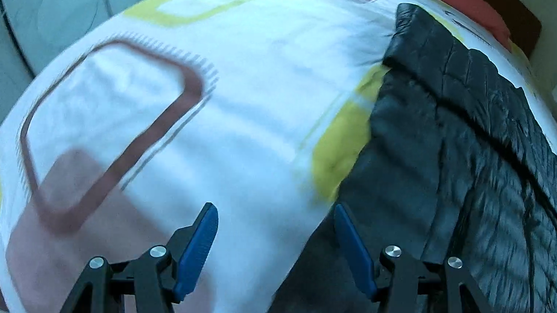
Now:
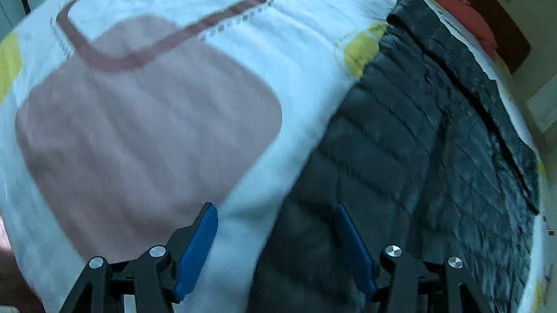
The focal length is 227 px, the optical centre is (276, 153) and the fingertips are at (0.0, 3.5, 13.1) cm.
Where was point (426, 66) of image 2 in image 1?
[441, 132]
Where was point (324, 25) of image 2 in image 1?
[284, 111]
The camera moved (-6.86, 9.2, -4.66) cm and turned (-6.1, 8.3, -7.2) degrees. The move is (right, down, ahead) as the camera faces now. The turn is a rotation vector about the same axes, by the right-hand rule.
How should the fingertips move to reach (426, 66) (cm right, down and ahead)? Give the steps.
Match in image 1: (441, 132)
Lens distortion: too large to triangulate
Depth ≈ 22.4 cm
Right of the camera ≈ 18.9 cm
Down from the camera ≈ -11.0 cm
Offset = (right, down, depth) - fingertips = (18.9, -11.0, 22.4) - (0.0, 3.5, 13.1) = (18.9, -14.5, 9.3) cm
Would closing now pinch that exact spot? no
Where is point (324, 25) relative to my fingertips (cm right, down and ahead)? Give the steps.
Match in image 1: (284, 111)
Lens distortion: too large to triangulate
Depth ≈ 22.2 cm
Right of the camera ≈ 5.4 cm
Down from the camera ≈ -14.5 cm
Offset = (right, down, depth) - fingertips = (5.4, -14.5, 22.2) - (0.0, 3.5, 13.1) = (5.4, -18.0, 9.1) cm
Would closing now pinch that exact spot? no
